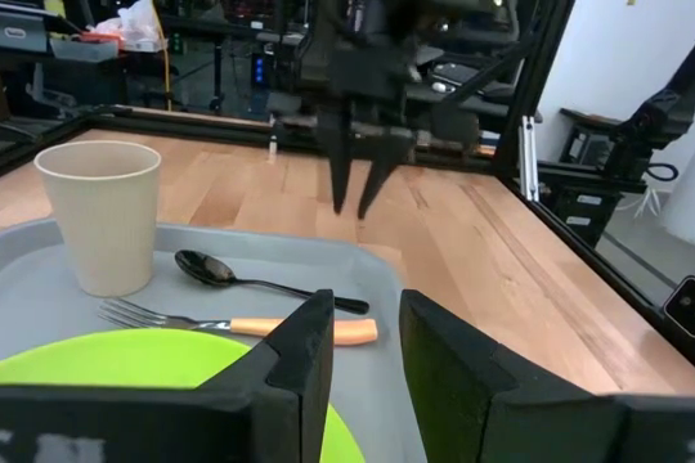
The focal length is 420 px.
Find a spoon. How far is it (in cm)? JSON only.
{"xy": [211, 270], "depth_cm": 35.9}
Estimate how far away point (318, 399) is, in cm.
7.8
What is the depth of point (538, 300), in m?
0.409
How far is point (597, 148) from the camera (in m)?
2.824
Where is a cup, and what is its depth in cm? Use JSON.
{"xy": [102, 214], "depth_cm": 28.0}
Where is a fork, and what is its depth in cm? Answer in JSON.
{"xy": [234, 323], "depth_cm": 31.8}
